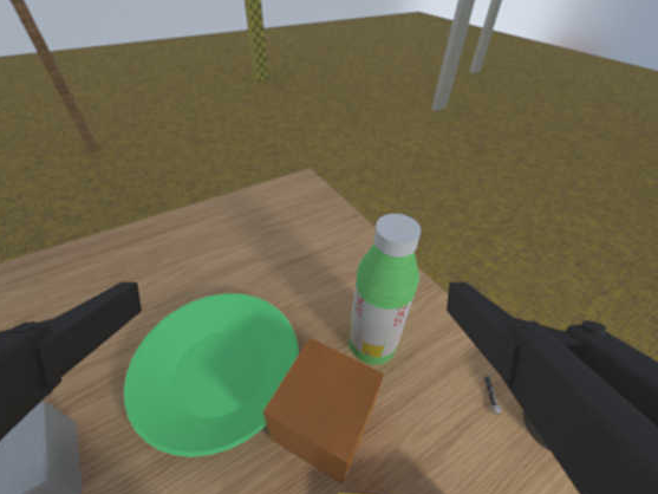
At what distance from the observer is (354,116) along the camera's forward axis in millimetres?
2262

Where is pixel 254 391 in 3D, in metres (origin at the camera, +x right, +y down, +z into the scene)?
(-0.065, 0.126, 0.289)

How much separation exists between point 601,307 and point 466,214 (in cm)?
60.5

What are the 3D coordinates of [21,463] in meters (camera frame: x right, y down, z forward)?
(-0.196, 0.138, 0.210)

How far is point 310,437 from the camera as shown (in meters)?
0.211

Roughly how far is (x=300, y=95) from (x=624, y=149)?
7.070ft

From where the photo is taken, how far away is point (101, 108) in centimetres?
226.2

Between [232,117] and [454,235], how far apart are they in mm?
1646

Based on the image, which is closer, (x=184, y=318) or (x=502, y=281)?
(x=184, y=318)

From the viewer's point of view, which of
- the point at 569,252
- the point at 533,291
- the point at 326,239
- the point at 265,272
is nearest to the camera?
the point at 265,272

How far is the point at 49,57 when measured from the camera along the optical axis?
1.507 meters

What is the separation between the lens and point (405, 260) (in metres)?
0.229

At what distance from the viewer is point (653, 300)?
1192 millimetres

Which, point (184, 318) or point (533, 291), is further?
point (533, 291)

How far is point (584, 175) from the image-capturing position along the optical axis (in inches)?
70.32

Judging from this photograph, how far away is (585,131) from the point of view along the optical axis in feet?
7.134

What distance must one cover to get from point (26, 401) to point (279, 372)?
9.22 inches
